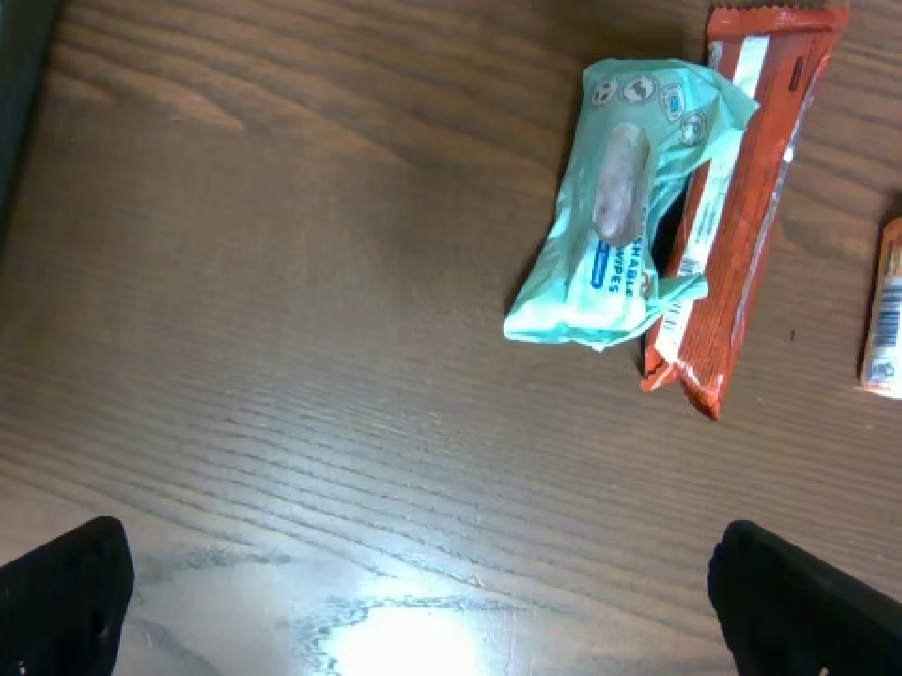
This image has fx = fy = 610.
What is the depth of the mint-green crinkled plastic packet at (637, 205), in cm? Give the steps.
True size ≈ 11.0 cm
Opposite edges: (592, 346), (683, 62)
Size in pixels = √((683 - 592)² + (346 - 62)²) = 298 px
Depth = focal length · true size / size in pixels = 610 · 11.0 / 298 = 22.5 cm
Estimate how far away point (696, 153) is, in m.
0.23
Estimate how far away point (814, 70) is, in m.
0.23
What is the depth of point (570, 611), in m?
0.27
